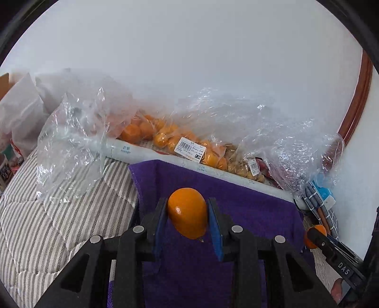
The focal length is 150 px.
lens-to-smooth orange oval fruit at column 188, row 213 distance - 10 cm.
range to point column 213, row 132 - 33 cm.
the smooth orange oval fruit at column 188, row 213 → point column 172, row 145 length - 21 cm.
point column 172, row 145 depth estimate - 29 cm.
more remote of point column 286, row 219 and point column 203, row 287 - Point column 286, row 219.
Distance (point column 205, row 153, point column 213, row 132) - 7 cm.
